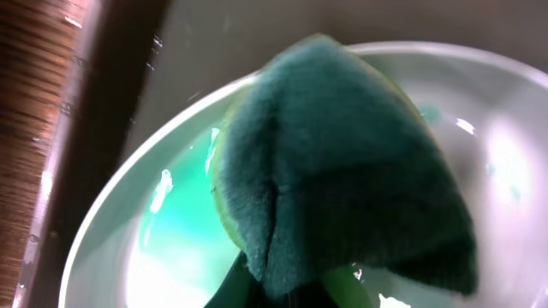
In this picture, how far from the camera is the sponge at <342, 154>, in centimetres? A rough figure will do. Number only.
9

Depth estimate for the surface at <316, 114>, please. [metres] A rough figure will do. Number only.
0.09

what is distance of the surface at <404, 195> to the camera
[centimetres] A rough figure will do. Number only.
10

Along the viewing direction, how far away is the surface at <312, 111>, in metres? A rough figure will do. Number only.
0.09

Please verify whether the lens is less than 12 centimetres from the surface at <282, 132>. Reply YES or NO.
YES.

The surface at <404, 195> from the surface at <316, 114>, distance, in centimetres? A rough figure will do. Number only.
5

